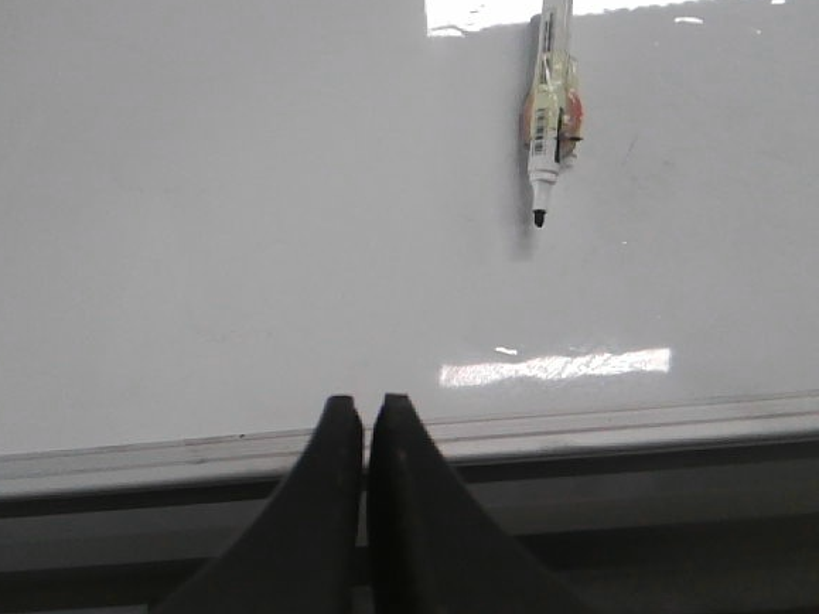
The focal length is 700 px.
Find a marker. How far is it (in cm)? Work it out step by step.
Location: (553, 116)
Edge pixels: (531, 93), (576, 93)
Size in pixels = 576 - 531 = 45 px
Actual size ≈ 2.3 cm
Distance = focal length · actual size / size in pixels = 700 · 2.3 / 45 = 35.8 cm
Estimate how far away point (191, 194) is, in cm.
35.9
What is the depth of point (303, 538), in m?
0.073
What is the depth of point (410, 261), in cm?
34.6
